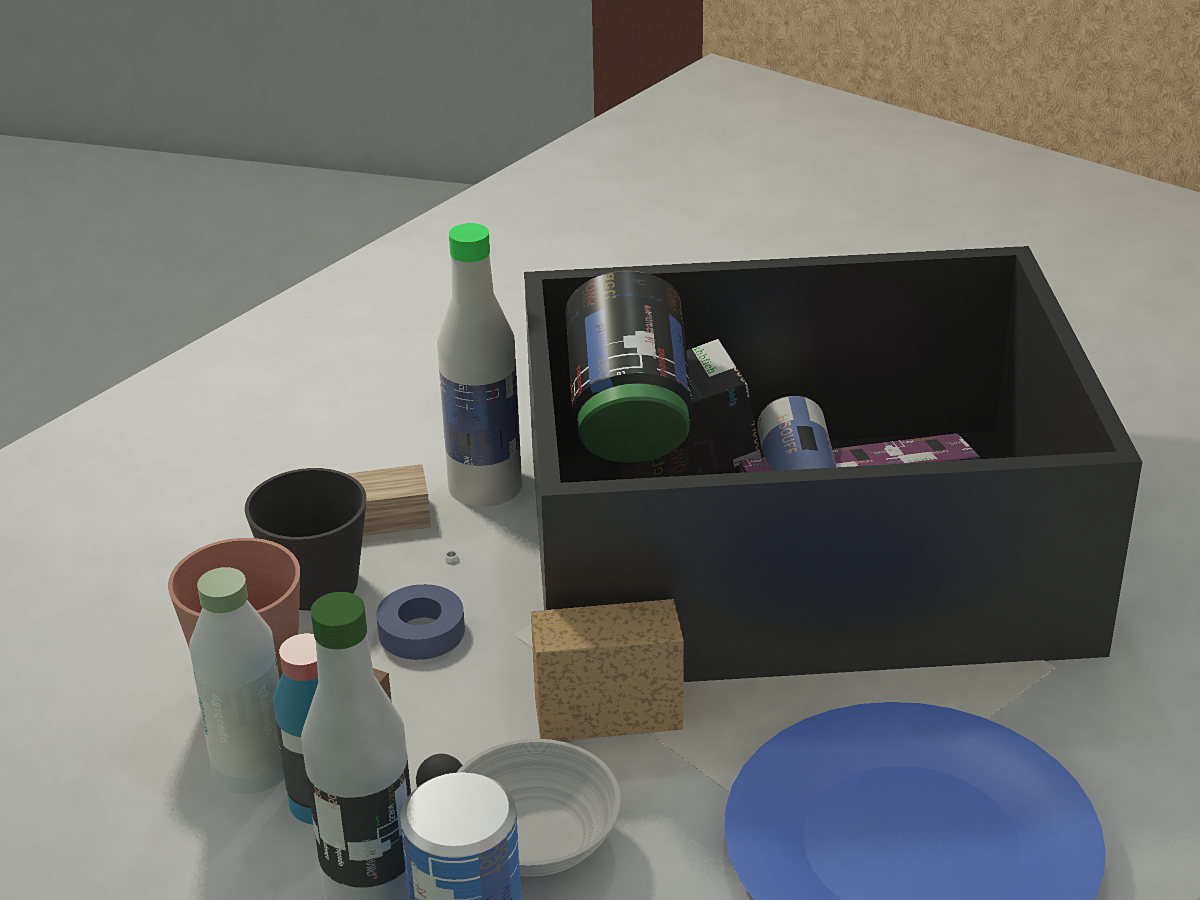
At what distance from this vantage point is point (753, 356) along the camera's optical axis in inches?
61.36

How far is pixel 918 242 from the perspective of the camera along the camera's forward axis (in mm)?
1895

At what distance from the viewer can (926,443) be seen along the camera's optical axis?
1511 mm

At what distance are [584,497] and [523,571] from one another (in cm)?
22.1

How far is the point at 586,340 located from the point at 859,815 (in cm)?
39.4

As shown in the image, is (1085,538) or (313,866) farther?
(1085,538)

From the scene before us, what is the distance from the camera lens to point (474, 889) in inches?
43.07

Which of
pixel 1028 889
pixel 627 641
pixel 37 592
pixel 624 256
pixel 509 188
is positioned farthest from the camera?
pixel 509 188

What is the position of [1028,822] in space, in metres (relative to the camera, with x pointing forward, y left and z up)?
(1.241, -0.274, -0.239)

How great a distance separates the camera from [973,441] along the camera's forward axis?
5.266ft

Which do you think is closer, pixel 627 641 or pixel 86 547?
pixel 627 641

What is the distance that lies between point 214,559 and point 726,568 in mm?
354

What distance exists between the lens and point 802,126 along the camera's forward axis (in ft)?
6.944

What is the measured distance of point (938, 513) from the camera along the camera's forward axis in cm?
130.0

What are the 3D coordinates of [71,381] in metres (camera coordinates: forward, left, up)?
(3.341, 0.911, 0.118)

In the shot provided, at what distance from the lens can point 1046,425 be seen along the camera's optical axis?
1.464 metres

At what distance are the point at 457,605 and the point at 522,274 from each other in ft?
1.723
